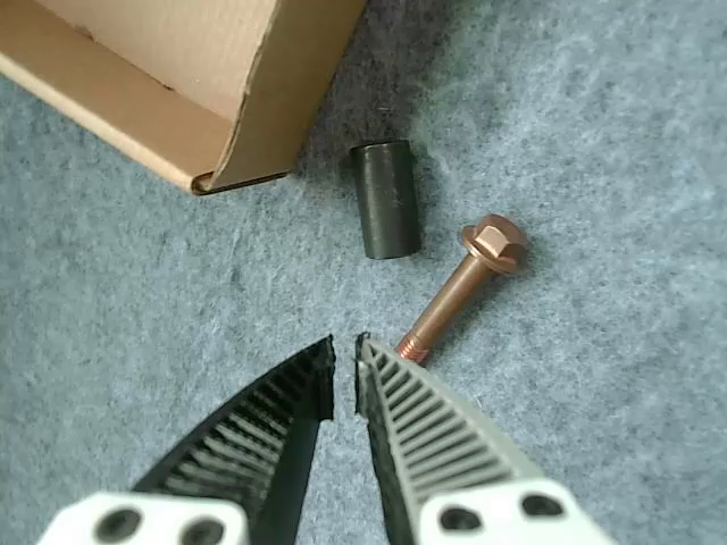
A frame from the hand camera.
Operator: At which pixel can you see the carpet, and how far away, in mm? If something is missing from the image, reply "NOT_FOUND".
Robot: (138, 296), 218 mm
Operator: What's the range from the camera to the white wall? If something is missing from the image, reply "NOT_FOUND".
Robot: NOT_FOUND
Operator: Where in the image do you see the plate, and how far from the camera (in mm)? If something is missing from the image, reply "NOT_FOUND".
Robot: NOT_FOUND
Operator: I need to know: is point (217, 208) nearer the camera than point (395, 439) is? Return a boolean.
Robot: False
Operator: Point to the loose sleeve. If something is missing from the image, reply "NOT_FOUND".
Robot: (387, 199)
